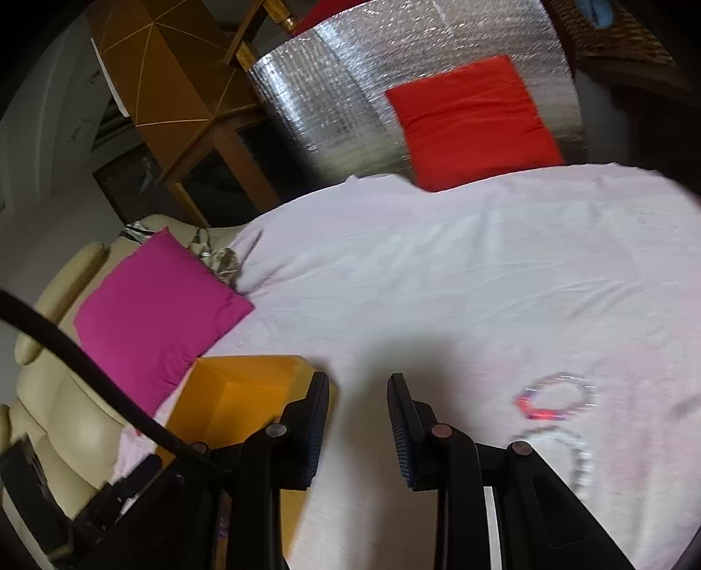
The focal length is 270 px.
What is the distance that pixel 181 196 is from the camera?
82.5cm

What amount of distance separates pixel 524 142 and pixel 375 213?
0.419m

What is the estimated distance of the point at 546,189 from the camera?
1.083 ft

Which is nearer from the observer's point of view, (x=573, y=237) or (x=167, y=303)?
(x=573, y=237)

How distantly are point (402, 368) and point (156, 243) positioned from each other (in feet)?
2.096

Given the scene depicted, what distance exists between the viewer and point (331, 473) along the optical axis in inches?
7.80

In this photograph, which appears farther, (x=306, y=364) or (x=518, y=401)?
(x=306, y=364)

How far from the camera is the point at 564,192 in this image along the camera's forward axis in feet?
0.995

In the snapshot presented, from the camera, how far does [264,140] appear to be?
770mm

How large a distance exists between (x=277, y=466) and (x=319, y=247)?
18.56 inches

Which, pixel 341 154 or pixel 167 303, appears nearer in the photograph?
pixel 167 303

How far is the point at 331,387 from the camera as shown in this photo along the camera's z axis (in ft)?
0.831

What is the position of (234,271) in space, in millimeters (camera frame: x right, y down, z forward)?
(-277, -87, 574)

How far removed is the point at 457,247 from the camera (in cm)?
32.9

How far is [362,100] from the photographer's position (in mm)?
660

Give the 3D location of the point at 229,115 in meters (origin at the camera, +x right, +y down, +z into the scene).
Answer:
(-0.399, -0.615, 0.623)

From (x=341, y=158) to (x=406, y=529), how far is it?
3.209ft

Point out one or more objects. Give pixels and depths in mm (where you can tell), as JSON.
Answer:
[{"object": "pink bedspread", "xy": [438, 272], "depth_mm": 312}, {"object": "pink bracelet", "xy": [554, 397]}]
